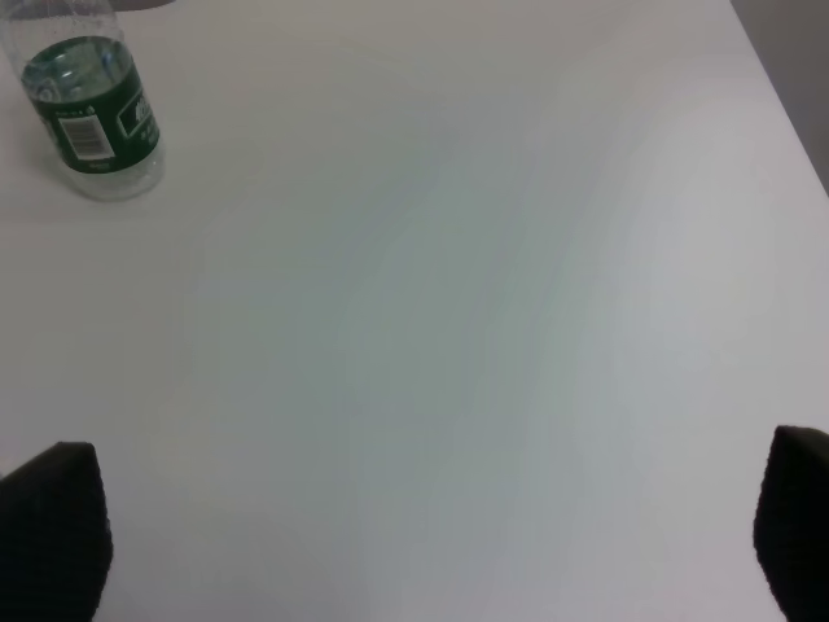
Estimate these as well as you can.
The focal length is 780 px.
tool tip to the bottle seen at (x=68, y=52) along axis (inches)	12
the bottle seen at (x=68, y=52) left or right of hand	left
